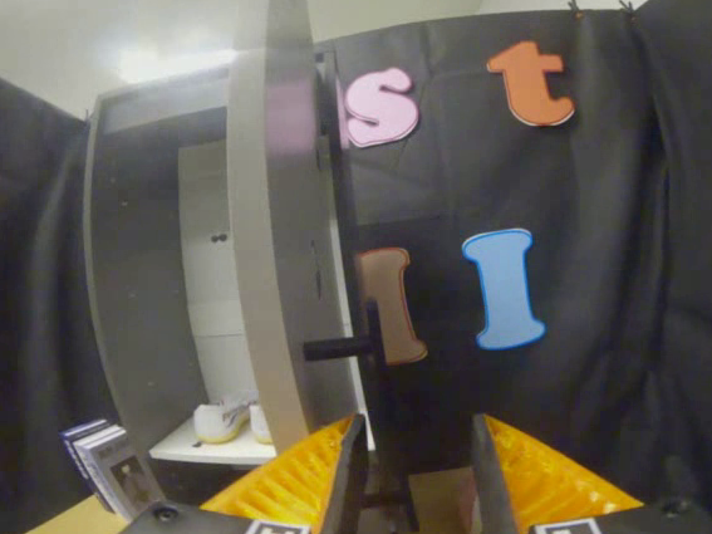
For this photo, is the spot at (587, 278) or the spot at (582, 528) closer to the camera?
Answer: spot at (582, 528)
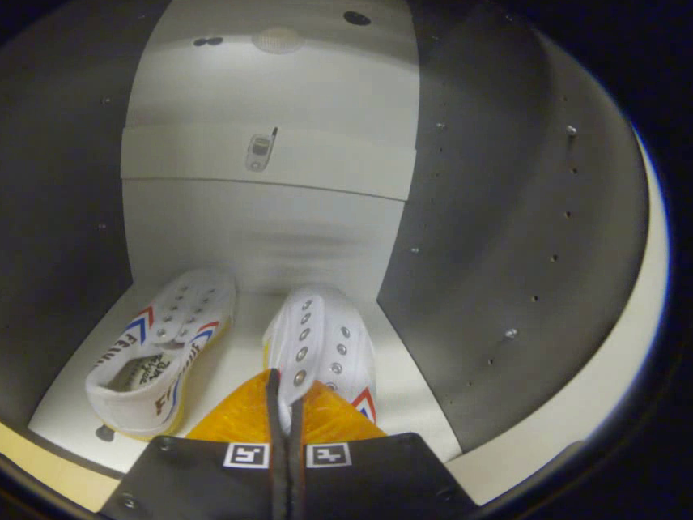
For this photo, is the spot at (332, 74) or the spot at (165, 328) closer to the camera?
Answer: spot at (165, 328)
